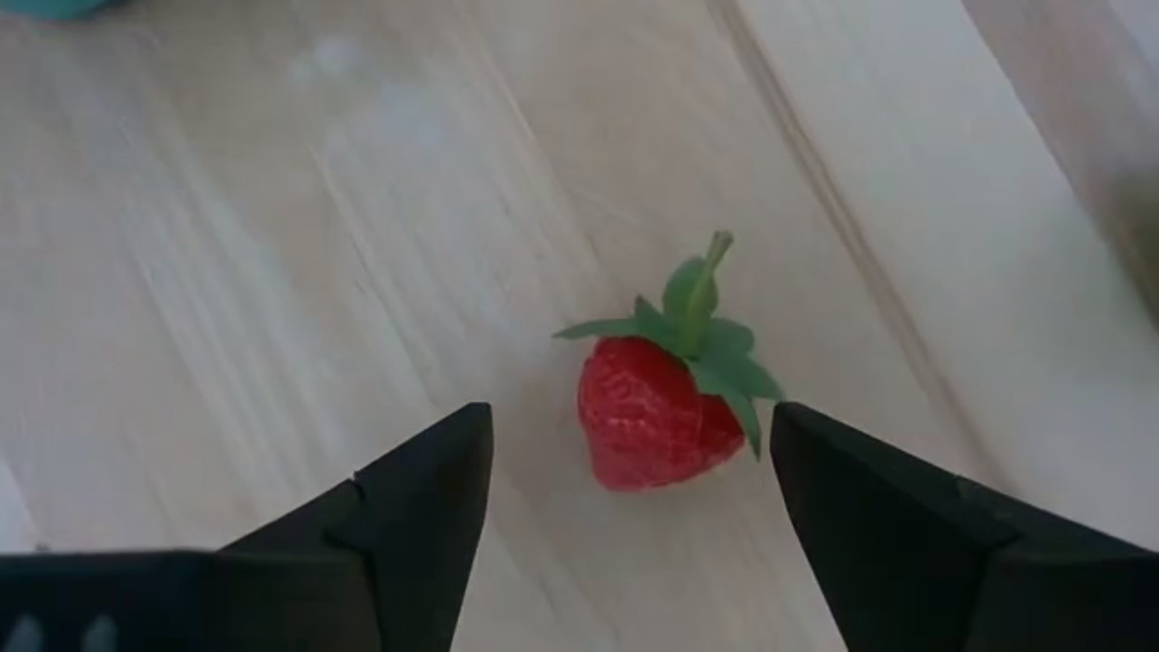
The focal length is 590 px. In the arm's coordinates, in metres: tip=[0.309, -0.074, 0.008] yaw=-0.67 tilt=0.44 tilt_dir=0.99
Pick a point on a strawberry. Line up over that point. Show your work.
Strawberry: pixel (661, 402)
Where the gripper would land: (638, 433)
Offset right in the image ≈ 0.003 m
Offset up in the image ≈ 0.006 m
Image right, in the arm's axes = (cos(yaw), sin(yaw)) = (cos(-0.67), sin(-0.67)) = (0.784, -0.621)
Image up, in the arm's axes = (-sin(yaw), cos(yaw)) = (0.621, 0.784)
Move = offset right × image right + offset up × image up = 0.003 × (0.784, -0.621) + 0.006 × (0.621, 0.784) = (0.006, 0.003) m
Target = tip + move = (0.309, -0.074) + (0.006, 0.003) = (0.315, -0.071) m
Length of the move = √(0.006² + 0.003²) = 0.007 m
Lined up already (within 0.02 m)? 0.007 < 0.02, so yes
